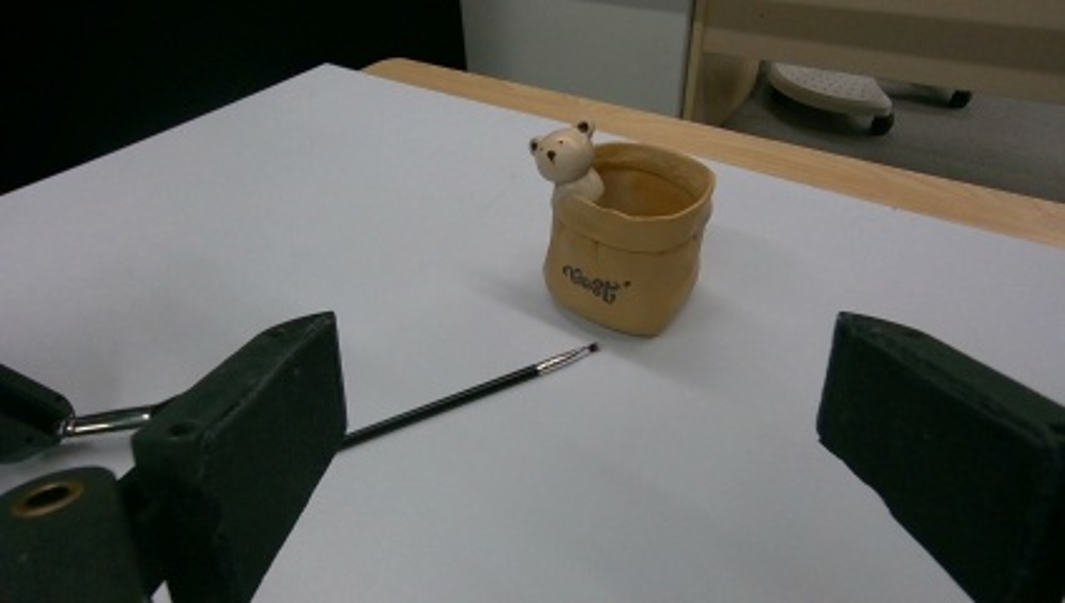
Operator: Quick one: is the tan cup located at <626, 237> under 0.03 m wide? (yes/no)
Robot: no
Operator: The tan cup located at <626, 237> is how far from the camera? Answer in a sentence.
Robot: The tan cup located at <626, 237> has a depth from the camera of 24.7 cm.
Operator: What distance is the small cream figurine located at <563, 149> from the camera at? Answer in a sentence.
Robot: Relative to the camera, the small cream figurine located at <563, 149> sits at a depth of 24.5 cm.
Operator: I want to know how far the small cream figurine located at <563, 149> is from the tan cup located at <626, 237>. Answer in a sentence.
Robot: Measured point to point, the small cream figurine located at <563, 149> and the tan cup located at <626, 237> are 4.8 cm apart.
